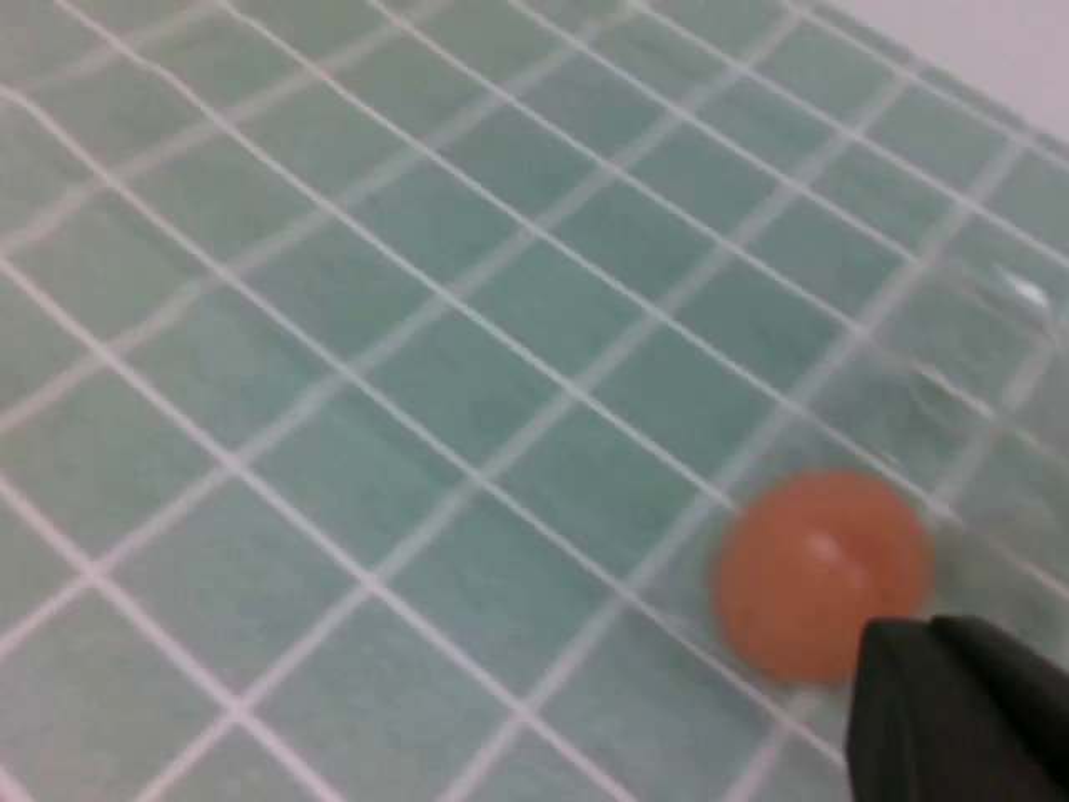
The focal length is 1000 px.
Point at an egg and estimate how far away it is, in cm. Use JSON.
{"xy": [822, 572], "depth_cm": 22.7}
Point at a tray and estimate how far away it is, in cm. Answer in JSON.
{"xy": [1003, 336], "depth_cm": 31.3}
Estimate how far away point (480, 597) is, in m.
0.24
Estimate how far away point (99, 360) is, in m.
0.26
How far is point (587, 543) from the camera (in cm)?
25.4
